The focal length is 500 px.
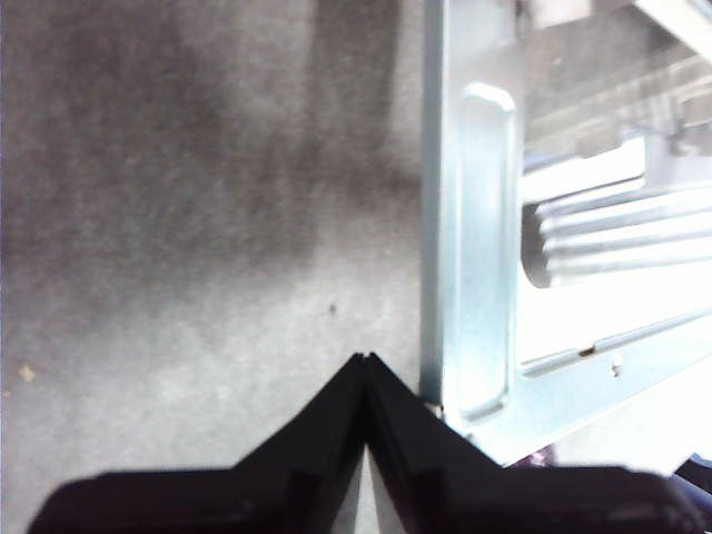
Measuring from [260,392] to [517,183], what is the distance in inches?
3.91

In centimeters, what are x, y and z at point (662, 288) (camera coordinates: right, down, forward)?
(14.8, 1.0, 25.2)

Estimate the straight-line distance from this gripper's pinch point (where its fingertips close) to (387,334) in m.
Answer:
0.070

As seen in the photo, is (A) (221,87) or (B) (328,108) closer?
(A) (221,87)

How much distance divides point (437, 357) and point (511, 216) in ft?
0.139

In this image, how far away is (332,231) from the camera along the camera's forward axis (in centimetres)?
16.3

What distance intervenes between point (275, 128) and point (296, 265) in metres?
0.042

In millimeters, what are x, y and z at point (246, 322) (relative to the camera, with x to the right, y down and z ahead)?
(-35, 16, 150)

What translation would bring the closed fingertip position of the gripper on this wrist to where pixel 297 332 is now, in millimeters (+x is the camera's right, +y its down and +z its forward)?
(-23, -9, 41)

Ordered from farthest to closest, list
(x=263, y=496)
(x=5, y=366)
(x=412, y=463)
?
(x=5, y=366) > (x=412, y=463) > (x=263, y=496)

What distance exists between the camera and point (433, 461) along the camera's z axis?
0.080 m

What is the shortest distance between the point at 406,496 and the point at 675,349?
0.646 feet

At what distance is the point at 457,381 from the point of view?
0.121m

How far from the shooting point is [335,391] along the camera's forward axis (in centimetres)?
10.6

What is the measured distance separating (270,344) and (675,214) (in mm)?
224

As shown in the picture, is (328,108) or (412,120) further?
(412,120)

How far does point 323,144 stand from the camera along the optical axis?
153 millimetres

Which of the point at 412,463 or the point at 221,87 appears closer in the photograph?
the point at 412,463

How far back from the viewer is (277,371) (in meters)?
0.162

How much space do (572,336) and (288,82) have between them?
0.496ft

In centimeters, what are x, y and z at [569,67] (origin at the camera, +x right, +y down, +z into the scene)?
(8.6, -8.4, 21.3)

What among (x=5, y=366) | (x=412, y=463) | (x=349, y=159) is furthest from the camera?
(x=349, y=159)

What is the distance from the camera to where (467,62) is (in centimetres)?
12.1

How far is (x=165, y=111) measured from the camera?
0.399 ft

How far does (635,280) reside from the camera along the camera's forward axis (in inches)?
9.42

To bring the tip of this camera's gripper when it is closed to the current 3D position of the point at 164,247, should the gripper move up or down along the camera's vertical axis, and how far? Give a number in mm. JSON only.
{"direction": "up", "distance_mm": 35}

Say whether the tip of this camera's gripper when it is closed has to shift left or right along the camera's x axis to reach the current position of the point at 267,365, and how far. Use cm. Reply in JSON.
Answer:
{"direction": "left", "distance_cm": 3.1}
